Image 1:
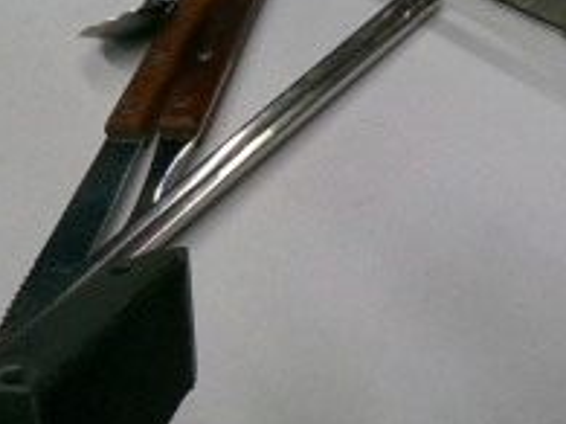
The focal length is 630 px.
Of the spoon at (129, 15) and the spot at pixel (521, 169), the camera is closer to the spot at pixel (521, 169).
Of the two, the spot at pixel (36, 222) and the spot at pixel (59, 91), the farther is the spot at pixel (59, 91).
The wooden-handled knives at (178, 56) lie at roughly 238 mm from the camera.
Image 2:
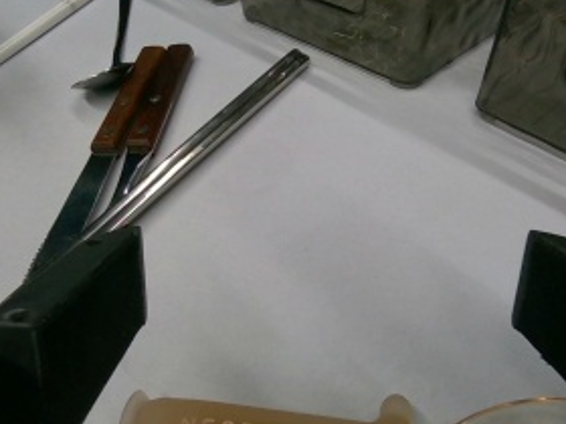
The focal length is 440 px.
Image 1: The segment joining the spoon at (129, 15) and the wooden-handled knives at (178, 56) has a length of 38 mm.
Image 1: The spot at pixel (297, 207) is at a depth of 187 mm.
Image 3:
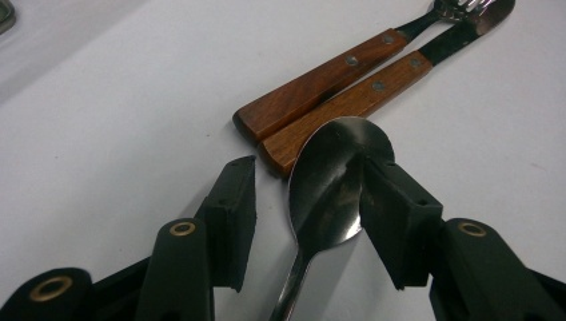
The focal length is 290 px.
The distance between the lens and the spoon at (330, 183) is 94 mm.
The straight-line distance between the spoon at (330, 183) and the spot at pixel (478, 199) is 76 mm.
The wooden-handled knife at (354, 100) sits 124 mm from the camera.
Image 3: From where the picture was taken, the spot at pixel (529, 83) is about 159 mm away.
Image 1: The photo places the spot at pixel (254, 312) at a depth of 165 mm.
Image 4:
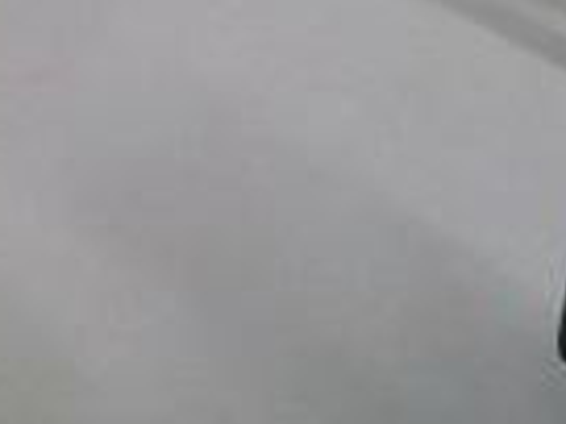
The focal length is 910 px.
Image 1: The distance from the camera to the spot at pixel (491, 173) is 180 mm.
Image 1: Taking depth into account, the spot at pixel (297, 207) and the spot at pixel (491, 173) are 58 mm apart.
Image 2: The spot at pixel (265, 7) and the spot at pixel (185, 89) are 84 mm apart.
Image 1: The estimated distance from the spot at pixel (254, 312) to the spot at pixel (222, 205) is 42 mm.
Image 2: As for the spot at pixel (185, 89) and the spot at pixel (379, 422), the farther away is the spot at pixel (185, 89).
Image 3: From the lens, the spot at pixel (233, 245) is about 68 mm away.
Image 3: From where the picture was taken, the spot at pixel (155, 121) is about 121 mm away.
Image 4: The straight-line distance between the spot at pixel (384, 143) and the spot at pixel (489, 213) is 23 mm.
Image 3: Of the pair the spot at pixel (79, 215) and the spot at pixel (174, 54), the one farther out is the spot at pixel (174, 54).
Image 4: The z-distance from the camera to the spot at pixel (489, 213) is 175 mm.
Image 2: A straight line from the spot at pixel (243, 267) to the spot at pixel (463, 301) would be 81 mm long.
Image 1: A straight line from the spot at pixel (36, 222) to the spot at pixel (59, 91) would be 69 mm long.
